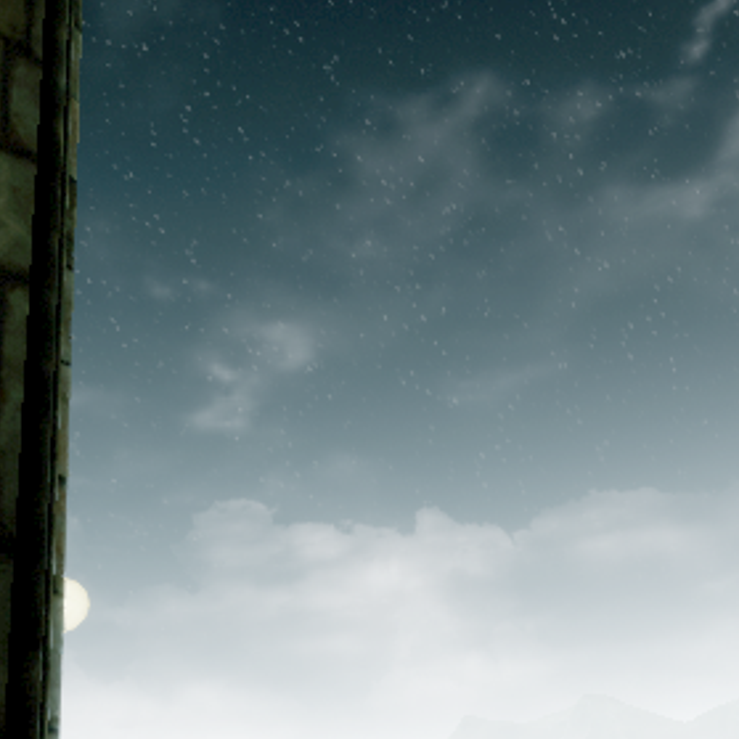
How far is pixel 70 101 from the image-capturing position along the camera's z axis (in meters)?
3.57

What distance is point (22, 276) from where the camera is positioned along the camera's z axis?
288cm

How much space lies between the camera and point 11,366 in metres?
2.70

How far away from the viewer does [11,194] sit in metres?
2.99

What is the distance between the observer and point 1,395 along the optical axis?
2.63 m

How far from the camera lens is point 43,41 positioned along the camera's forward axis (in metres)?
3.42

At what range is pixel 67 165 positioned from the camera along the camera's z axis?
3.41 metres
